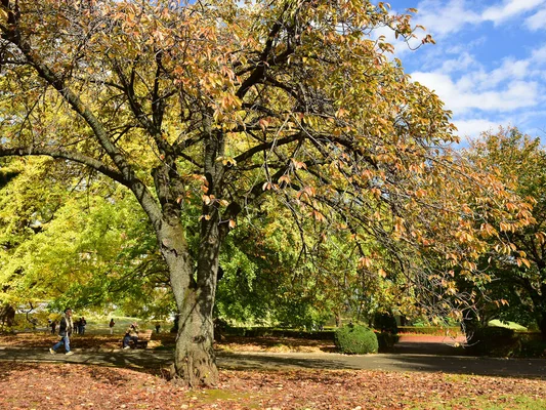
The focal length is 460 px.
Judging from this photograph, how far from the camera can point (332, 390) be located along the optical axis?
8.53 metres

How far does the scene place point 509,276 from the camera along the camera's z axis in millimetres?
21697

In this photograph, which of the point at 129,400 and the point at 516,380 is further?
the point at 516,380

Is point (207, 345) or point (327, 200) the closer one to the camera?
point (327, 200)

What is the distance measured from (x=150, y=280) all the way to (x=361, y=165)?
12.7 m

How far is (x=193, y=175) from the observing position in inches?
268

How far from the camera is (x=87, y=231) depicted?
1527cm

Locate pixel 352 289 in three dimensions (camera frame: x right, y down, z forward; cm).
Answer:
(215, 228, 1238)

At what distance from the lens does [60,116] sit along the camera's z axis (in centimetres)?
1151

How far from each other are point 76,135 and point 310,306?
12610 millimetres

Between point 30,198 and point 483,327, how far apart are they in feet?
73.3

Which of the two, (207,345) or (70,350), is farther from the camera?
(70,350)

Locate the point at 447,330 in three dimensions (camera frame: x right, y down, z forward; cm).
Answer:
(257, 185, 680)

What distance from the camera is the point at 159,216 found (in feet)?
28.8

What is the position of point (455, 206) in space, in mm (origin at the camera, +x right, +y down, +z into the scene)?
(2819, 24, 7120)

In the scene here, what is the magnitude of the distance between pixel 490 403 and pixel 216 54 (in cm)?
705

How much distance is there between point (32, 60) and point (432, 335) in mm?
35034

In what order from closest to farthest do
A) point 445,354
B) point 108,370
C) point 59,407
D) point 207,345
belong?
point 59,407
point 207,345
point 108,370
point 445,354

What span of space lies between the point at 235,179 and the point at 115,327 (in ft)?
101

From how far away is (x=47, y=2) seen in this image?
7.50 metres

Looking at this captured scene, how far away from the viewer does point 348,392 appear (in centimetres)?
833

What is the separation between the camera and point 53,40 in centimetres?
824

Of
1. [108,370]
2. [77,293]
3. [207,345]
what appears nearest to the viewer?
[207,345]
